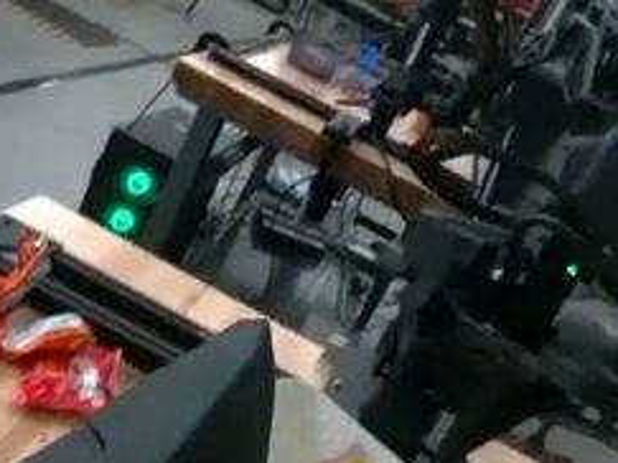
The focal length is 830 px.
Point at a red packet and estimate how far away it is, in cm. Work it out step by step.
Position in the image: (64, 387)
Endpoints: (25, 374), (111, 382)
Size in the image = √((111 - 25)² + (382 - 374)²) = 86 px
Physical size ≈ 5.9 cm
Depth = focal length · physical size / size in the image = 830 · 5.9 / 86 = 56.9 cm
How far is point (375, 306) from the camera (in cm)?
292.8
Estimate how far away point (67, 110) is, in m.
3.60
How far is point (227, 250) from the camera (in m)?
2.80
